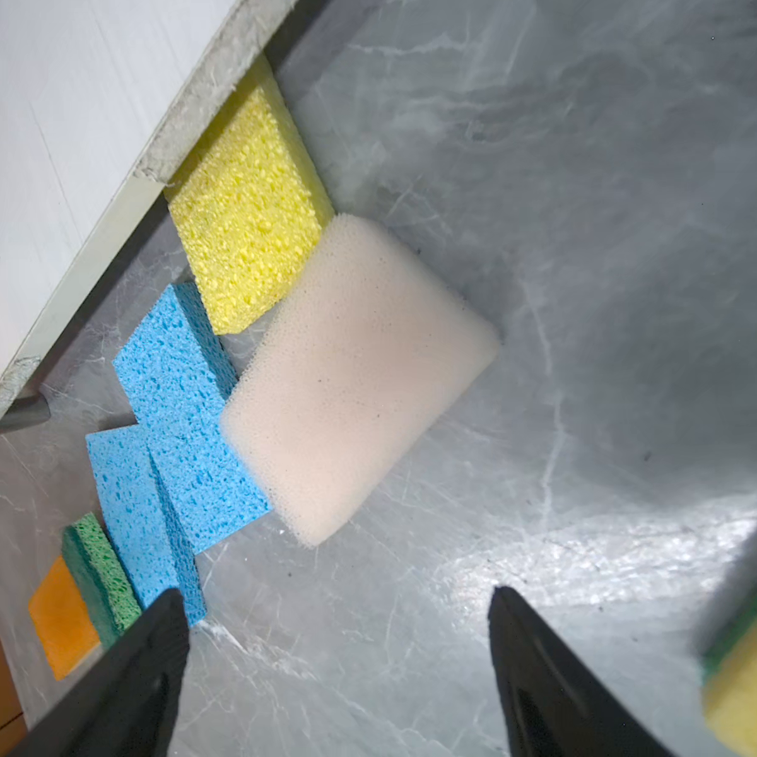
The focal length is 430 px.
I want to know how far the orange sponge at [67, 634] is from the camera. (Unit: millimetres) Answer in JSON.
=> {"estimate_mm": 347}
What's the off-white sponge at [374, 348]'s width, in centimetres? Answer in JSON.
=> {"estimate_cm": 7.0}
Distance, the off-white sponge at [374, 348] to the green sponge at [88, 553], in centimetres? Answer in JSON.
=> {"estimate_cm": 25.6}
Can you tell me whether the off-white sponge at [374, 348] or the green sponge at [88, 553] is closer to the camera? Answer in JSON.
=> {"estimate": "off-white sponge"}
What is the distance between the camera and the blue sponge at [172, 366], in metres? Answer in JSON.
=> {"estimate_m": 0.229}
